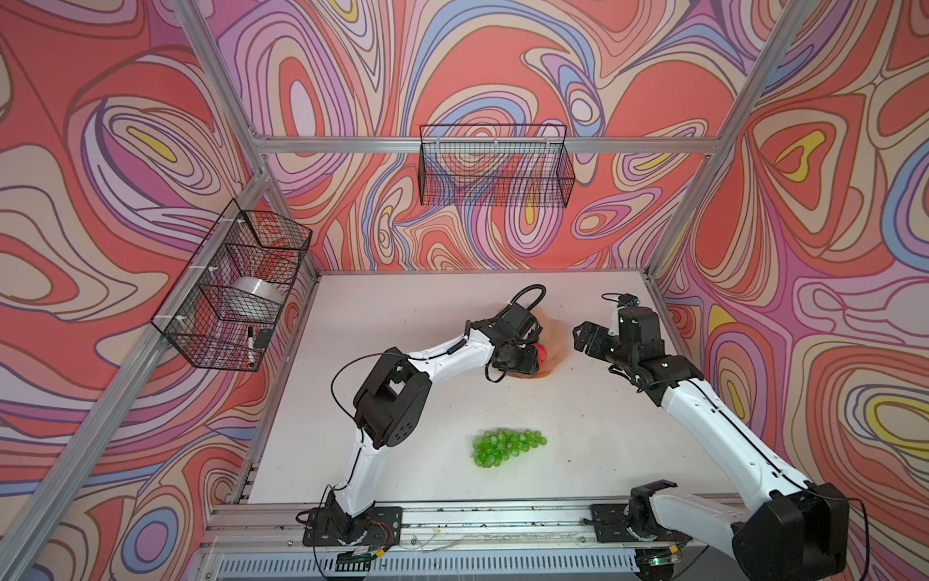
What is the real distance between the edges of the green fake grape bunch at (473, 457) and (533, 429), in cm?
15.7
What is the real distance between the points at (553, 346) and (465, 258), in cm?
45.2
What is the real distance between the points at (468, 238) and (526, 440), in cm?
65.9
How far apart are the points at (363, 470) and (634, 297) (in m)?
0.616
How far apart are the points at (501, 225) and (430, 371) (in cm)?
71.9
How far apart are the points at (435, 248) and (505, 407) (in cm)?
57.9
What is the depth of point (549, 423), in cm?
90.1
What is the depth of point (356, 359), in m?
0.529
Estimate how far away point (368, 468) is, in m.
0.580
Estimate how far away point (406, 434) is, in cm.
56.1
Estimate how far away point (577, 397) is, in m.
0.944
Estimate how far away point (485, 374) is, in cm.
78.4
